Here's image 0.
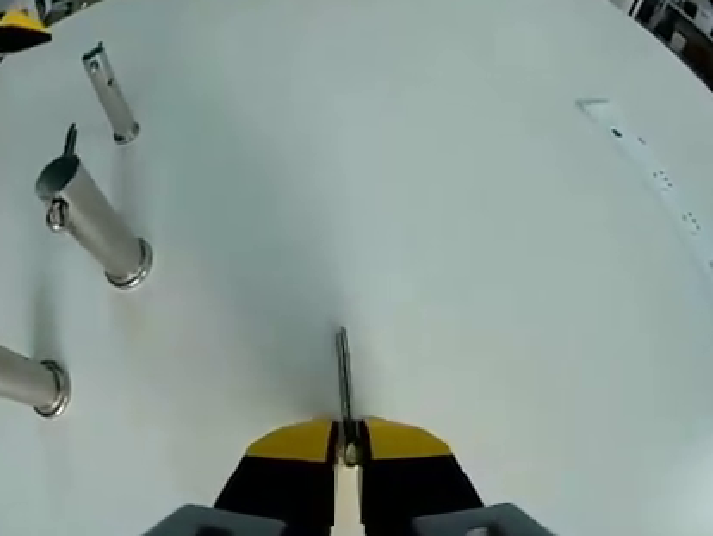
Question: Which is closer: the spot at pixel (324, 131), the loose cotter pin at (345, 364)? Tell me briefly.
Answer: Going with the loose cotter pin at (345, 364).

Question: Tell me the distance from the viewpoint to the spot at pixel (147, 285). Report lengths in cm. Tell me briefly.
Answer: It's about 14.2 cm away.

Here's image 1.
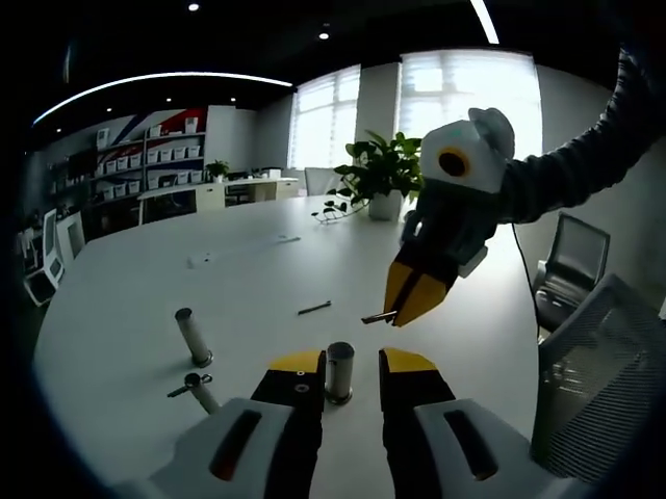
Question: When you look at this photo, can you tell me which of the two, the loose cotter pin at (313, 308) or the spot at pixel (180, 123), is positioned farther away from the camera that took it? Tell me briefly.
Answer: That would be the spot at pixel (180, 123).

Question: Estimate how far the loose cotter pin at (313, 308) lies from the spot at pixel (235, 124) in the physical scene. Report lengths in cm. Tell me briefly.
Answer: That's roughly 580.9 cm.

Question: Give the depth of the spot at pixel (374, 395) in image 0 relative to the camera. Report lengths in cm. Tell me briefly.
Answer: Roughly 13.2 cm from the viewpoint.

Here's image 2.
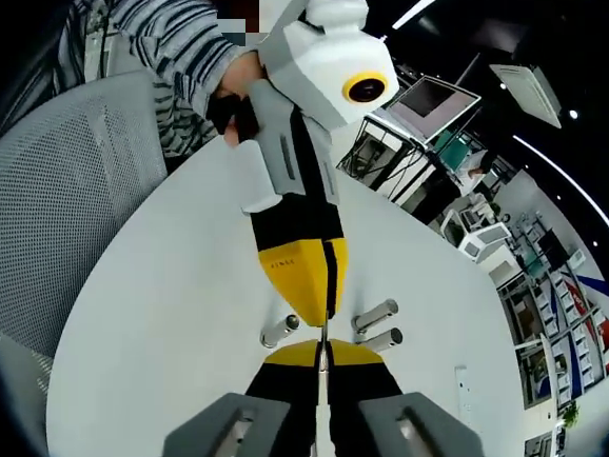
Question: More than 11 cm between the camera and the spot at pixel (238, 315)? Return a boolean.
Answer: true

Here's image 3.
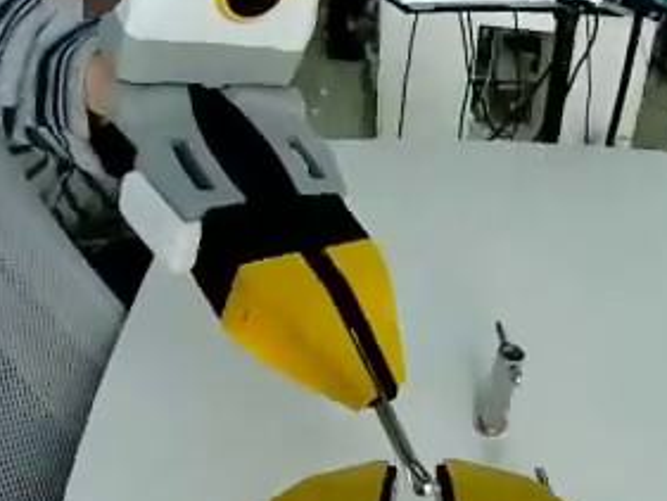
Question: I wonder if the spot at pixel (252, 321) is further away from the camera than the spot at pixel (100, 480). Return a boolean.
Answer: false

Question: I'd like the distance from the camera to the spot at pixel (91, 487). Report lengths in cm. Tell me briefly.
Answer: It's 23.4 cm away.

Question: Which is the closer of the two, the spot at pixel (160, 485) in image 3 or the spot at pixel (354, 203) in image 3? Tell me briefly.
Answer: It looks like the spot at pixel (160, 485) in image 3 is nearer.

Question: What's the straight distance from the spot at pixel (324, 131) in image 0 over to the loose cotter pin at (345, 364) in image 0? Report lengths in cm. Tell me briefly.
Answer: ~12.7 cm

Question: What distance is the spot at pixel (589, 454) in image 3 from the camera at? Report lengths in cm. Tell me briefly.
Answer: 23.8 cm.

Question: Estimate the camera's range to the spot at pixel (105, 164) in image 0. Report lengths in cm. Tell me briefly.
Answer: Its depth is about 17.1 cm.

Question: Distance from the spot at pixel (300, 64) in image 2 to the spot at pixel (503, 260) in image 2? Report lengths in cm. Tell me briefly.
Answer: Roughly 394.5 cm in a straight line.

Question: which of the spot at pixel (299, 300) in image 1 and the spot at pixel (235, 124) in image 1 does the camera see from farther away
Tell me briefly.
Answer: The farther one is the spot at pixel (235, 124) in image 1.

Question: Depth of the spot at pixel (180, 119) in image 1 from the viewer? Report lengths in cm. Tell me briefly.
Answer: I'd say 318.4 cm.

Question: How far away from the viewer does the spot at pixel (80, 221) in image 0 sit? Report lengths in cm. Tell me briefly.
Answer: Somewhere near 9.7 cm.

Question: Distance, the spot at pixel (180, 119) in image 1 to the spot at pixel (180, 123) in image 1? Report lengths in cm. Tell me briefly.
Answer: My estimate is 11.0 cm.

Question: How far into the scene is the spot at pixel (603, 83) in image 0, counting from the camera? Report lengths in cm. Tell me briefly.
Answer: About 27.5 cm from the camera.

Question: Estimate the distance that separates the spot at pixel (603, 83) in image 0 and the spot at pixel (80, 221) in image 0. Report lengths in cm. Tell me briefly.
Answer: They're about 43.0 cm apart.

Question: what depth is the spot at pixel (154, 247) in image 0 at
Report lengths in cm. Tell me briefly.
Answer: Maybe 15.1 cm.

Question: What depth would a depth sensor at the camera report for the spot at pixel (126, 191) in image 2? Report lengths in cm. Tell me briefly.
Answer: Depth: 21.1 cm.

